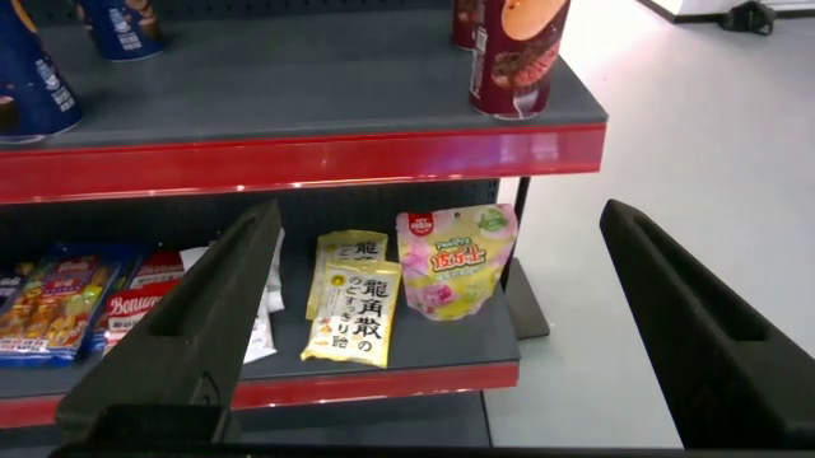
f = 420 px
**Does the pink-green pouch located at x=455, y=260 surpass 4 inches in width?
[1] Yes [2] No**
1

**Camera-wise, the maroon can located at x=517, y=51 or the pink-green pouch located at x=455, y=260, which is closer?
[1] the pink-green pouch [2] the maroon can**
2

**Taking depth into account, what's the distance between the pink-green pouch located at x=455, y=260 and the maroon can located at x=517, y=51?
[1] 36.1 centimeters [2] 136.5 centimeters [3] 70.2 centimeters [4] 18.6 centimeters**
1

